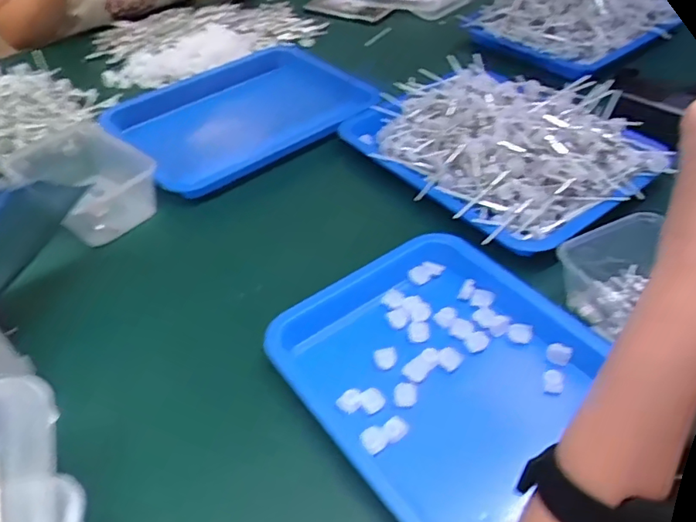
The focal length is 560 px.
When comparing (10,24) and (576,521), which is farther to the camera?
(10,24)

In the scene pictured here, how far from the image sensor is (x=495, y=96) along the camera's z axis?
67.0 cm

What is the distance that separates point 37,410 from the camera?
356mm

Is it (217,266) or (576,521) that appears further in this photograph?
(217,266)

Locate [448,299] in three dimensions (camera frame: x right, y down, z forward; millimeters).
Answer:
(95, 37, 535)

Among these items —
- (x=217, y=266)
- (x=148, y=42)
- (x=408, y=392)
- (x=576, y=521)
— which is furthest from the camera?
(x=148, y=42)

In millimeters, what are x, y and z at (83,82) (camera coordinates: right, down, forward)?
(-488, -330, 1036)

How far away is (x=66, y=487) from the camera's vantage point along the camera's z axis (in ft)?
1.173

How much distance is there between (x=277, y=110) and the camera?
86.0 centimetres

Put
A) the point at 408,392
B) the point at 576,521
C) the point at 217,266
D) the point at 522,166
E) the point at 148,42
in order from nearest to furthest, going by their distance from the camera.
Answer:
1. the point at 576,521
2. the point at 408,392
3. the point at 522,166
4. the point at 217,266
5. the point at 148,42

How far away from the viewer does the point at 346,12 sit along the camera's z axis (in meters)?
1.110

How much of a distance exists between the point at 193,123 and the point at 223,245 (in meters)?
0.247

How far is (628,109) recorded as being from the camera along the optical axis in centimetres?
68.3

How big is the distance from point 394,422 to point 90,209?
0.442 metres

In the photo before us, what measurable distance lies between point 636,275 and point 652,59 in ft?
1.729

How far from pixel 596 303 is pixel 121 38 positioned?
944 millimetres

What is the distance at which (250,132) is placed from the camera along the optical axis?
867 mm

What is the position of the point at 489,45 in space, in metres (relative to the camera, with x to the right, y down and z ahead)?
(0.238, -0.364, 0.950)

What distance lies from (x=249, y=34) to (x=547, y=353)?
2.593ft

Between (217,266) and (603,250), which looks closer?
(603,250)

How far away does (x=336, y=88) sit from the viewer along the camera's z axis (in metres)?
0.833

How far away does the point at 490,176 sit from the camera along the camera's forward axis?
608 mm

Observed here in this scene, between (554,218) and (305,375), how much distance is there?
319mm
